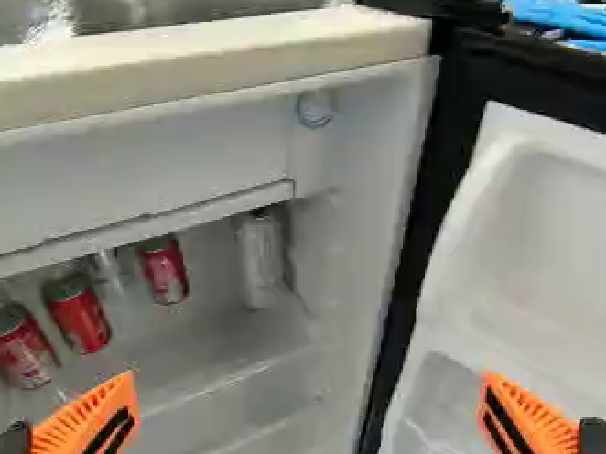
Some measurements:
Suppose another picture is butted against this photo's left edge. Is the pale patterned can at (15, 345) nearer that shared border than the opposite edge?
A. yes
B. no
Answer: A.
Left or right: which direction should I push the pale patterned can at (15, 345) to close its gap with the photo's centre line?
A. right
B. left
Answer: A.
